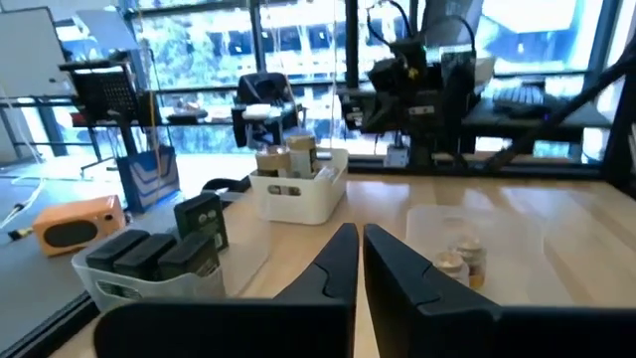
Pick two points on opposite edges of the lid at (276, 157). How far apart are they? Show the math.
Physical span ~ 5.4 cm
Opposite edges: (255, 157), (289, 157)
Apparent span = 289 - 255 = 34 px
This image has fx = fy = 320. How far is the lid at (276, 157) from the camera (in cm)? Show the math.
Distance = focal length * physical span / apparent span = 320 * 5.4 / 34 = 50.8 cm
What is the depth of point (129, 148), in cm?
276.1
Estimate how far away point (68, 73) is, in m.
2.12
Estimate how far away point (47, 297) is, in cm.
166.9
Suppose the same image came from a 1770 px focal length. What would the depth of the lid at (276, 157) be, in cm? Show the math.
Distance = focal length * physical span / apparent span = 1770 * 5.4 / 34 = 281.1 cm
